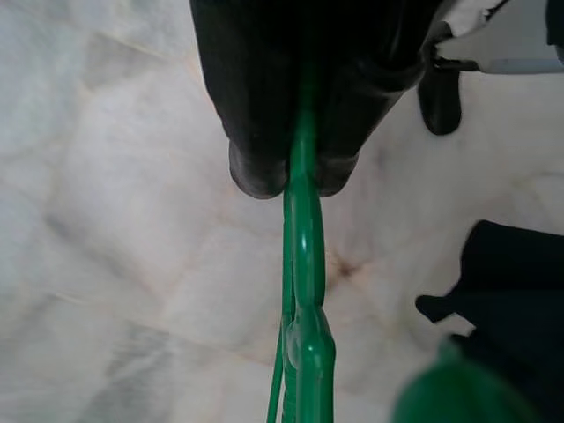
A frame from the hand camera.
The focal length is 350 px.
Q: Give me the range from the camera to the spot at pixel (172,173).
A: approx. 601 millimeters
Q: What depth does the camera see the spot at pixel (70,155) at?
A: approx. 595 millimeters
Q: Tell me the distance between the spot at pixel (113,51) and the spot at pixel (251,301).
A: approx. 484 millimeters
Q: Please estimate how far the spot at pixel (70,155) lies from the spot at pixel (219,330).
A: approx. 398 millimeters
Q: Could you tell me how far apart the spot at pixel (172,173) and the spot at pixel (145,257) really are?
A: approx. 155 millimeters
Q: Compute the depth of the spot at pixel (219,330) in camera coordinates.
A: approx. 622 millimeters
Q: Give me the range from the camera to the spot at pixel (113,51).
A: approx. 581 millimeters
